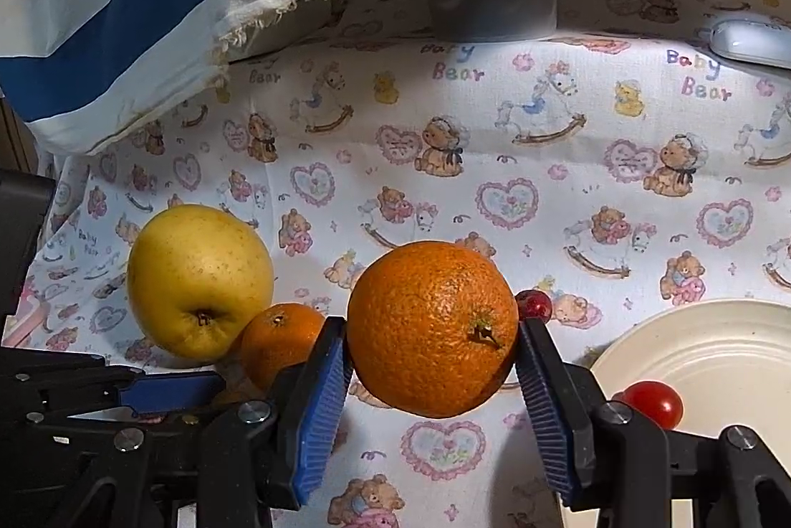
Robot gripper fingers open to 2 centimetres: is the small orange fruit @ (x=432, y=313) too wide to fit between them? Format: JSON
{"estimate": true}

Camera directions only: what left/right, up/down and forward/back move takes the small orange fruit @ (x=432, y=313) to the red tomato @ (x=650, y=398)? Answer in cm. Positive means right and down and forward. Format: JSON
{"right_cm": 9.1, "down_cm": 5.3, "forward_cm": 5.3}

Imagine sliding the small orange fruit @ (x=432, y=313) to where the plate @ (x=774, y=369) is: how far left/right, up/down and forward/back does it go, by the camera's axes? Answer in cm. Positive means right and down and forward. Format: JSON
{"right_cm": 17.6, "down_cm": 5.6, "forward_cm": 6.3}

Is the small orange fruit @ (x=432, y=313) closer to the camera or farther from it than the big yellow fruit @ (x=201, y=275)? Format: JSON
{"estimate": "closer"}

To end up at the small orange fruit @ (x=432, y=313), should the big yellow fruit @ (x=201, y=275) be nudged left or right? Format: JSON
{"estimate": "right"}

If someone slid the plate @ (x=774, y=369) over to the big yellow fruit @ (x=201, y=275), would it travel up or down in the frame? Format: JSON
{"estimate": "up"}

